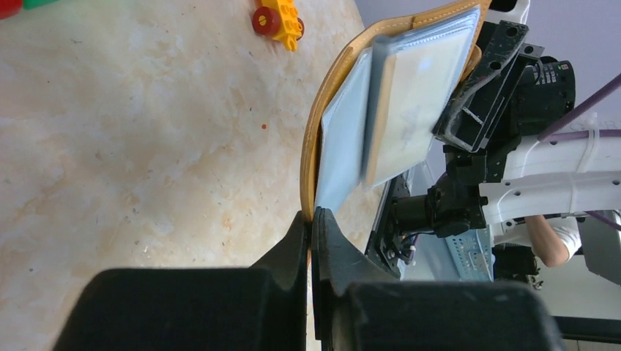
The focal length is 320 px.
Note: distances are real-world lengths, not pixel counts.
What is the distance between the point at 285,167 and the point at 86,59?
0.191m

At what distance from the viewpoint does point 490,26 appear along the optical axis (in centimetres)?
24.9

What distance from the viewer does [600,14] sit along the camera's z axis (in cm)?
53.6

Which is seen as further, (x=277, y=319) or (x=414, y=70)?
(x=414, y=70)

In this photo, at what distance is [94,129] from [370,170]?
0.164 metres

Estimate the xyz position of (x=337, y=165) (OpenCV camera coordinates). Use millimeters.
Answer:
(10, -5, 145)

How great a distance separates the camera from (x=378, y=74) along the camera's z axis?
13.8 centimetres

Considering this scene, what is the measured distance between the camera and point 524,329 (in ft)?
0.099

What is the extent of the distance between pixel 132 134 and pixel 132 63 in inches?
1.95

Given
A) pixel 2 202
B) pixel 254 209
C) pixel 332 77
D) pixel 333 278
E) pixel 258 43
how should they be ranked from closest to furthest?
pixel 333 278, pixel 332 77, pixel 2 202, pixel 254 209, pixel 258 43

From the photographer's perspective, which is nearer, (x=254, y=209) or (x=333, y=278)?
(x=333, y=278)

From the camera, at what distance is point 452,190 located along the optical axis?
0.476 metres

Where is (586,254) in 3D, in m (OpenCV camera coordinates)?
(0.895, 0.263, 1.035)

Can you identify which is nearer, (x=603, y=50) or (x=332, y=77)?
(x=332, y=77)

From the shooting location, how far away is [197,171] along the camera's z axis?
0.787ft

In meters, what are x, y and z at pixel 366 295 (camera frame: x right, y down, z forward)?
(0.005, 0.013, 0.033)

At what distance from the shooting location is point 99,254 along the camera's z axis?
176mm

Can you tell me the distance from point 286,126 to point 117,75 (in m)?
0.174

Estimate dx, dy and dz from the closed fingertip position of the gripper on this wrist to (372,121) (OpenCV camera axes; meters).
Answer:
(0.028, -0.047, 0.009)

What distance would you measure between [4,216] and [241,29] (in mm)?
242

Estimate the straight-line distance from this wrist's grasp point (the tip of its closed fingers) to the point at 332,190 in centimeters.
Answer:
1.4

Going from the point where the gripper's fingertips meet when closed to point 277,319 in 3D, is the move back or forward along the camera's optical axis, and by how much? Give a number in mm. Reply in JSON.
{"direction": "back", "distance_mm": 109}

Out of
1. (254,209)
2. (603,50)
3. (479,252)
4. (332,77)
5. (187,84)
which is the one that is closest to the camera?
(332,77)

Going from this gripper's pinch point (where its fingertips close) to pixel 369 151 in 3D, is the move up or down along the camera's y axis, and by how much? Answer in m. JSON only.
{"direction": "up", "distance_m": 0.033}

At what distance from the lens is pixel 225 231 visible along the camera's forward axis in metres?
0.253

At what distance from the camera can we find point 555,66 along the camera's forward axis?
301 millimetres

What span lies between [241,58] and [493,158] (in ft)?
0.967
